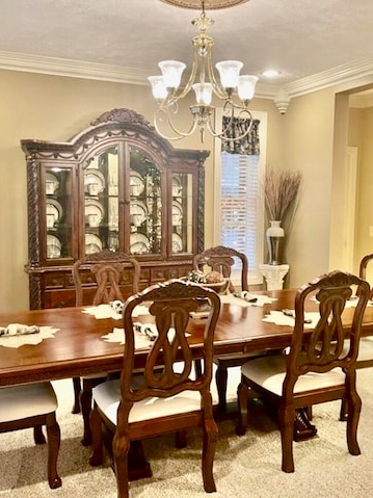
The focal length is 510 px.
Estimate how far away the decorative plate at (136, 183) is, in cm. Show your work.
Opposite edges: (136, 171), (136, 196)
Real size: about 22.8 cm
Size in pixels = 196 - 171 = 25 px
Depth = focal length * real size / size in pixels = 510 * 22.8 / 25 = 465.1 cm
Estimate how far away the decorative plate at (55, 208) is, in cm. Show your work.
Opposite edges: (55, 199), (55, 221)
Real size: about 18.5 cm
Size in pixels = 221 - 199 = 22 px
Depth = focal length * real size / size in pixels = 510 * 18.5 / 22 = 428.9 cm
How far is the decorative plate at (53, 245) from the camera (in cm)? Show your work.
Opposite edges: (53, 235), (53, 258)
Real size: about 20.0 cm
Size in pixels = 258 - 235 = 23 px
Depth = focal length * real size / size in pixels = 510 * 20.0 / 23 = 443.5 cm
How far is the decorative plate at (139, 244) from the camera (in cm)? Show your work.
Opposite edges: (140, 233), (140, 254)
Real size: about 19.6 cm
Size in pixels = 254 - 233 = 21 px
Depth = focal length * real size / size in pixels = 510 * 19.6 / 21 = 476.0 cm
